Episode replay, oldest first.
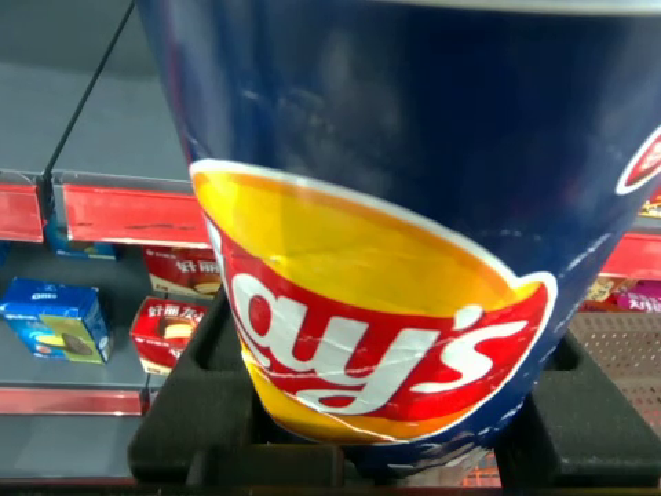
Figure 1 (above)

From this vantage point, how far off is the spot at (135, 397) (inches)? About 23.3 inches.
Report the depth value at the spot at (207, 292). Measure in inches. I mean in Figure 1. About 26.0 inches.
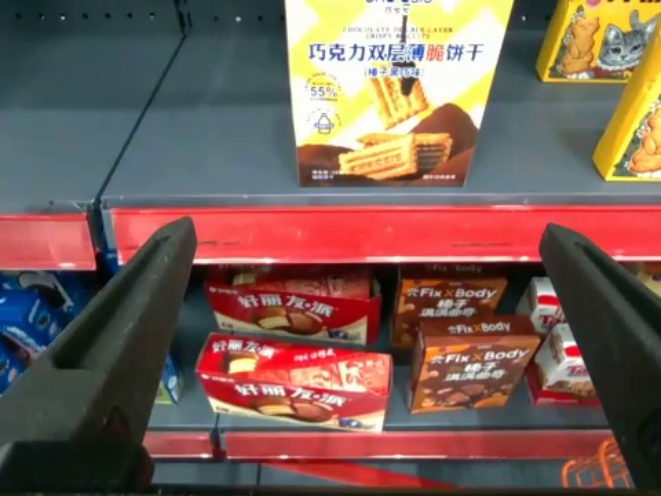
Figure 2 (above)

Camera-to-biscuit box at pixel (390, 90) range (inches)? About 9.4 inches.
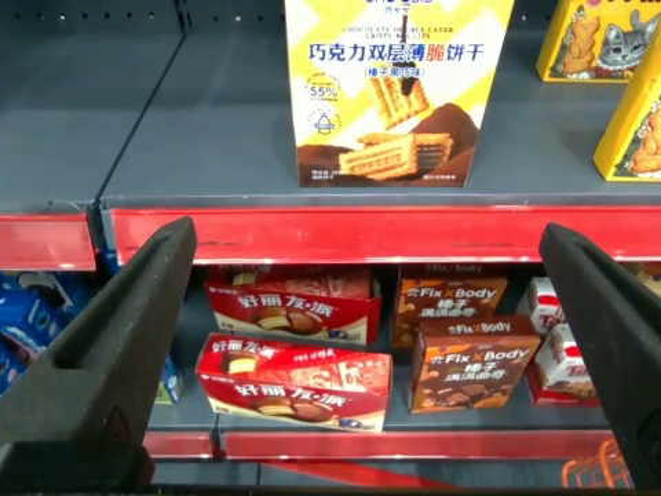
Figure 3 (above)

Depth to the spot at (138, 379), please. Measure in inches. About 3.3 inches.
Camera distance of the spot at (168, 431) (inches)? About 22.7 inches.
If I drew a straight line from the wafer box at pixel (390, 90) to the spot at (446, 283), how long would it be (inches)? About 13.0 inches.
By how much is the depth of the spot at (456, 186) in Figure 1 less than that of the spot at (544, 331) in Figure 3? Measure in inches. 17.7 inches.
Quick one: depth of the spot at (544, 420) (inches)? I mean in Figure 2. About 21.5 inches.
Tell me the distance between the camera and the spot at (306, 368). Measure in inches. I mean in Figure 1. About 2.5 inches.
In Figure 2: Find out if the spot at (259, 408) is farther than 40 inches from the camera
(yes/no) No.
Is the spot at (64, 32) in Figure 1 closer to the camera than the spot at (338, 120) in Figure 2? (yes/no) No.
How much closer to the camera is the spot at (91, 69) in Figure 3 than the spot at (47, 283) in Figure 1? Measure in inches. 4.9 inches.
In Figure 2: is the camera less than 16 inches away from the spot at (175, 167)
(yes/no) Yes.
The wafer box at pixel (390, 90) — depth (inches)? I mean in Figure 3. About 9.4 inches.
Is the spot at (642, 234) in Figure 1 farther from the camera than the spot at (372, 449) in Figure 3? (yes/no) No.
